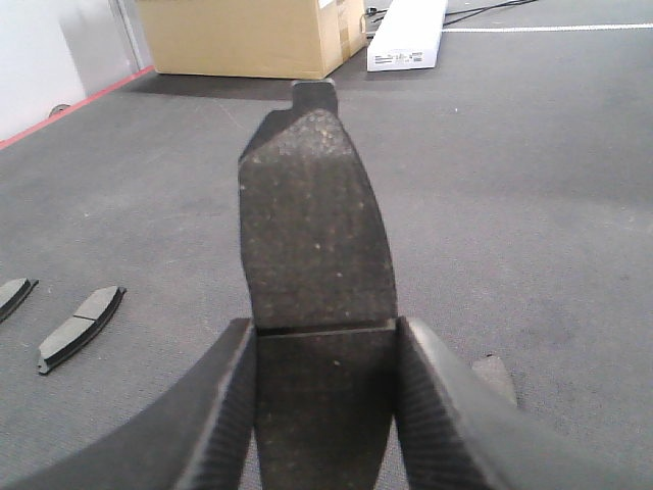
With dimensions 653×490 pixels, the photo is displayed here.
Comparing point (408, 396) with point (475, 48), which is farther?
point (475, 48)

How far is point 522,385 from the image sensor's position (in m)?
0.389

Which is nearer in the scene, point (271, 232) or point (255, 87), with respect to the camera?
point (271, 232)

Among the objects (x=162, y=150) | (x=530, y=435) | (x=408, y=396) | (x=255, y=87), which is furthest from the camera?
(x=255, y=87)

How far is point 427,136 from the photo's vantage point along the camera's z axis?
2.537 feet

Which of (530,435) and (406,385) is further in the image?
(406,385)

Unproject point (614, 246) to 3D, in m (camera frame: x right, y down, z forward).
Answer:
(0.291, 0.017, 0.510)

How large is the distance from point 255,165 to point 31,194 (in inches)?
31.29

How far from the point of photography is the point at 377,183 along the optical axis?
670mm

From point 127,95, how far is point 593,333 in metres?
1.050

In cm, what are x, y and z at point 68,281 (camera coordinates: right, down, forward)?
(-29.3, 5.9, 57.7)

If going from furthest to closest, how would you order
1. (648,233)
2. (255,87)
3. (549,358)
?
(255,87)
(648,233)
(549,358)

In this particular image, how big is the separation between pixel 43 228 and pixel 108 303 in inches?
9.68

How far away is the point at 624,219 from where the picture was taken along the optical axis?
21.42 inches

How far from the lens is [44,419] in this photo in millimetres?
423

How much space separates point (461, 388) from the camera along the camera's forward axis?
0.290 feet

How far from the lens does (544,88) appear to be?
0.872m

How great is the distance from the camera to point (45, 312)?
1.756 feet

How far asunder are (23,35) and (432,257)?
97.8 centimetres

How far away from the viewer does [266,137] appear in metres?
0.116

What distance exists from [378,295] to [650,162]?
65.4 centimetres

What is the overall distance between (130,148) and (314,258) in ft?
2.769

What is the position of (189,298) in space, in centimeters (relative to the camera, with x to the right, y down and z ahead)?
(-14.2, 7.2, 52.4)
